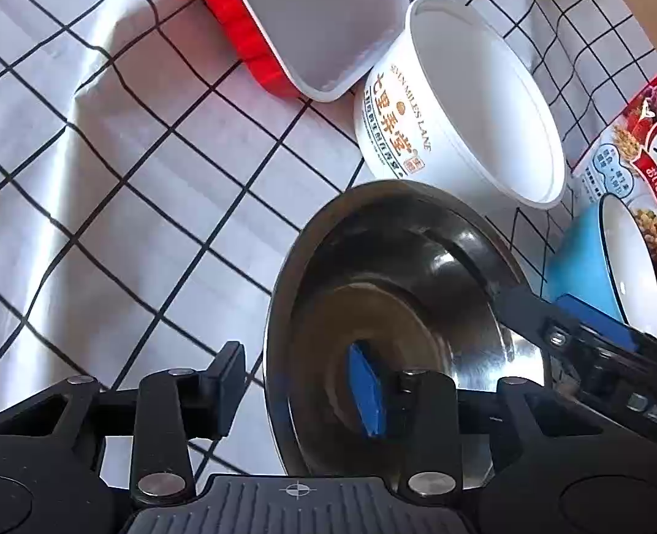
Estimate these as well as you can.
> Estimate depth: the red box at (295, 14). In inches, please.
8.7
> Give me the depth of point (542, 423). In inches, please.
3.3
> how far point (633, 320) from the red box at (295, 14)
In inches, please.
14.7
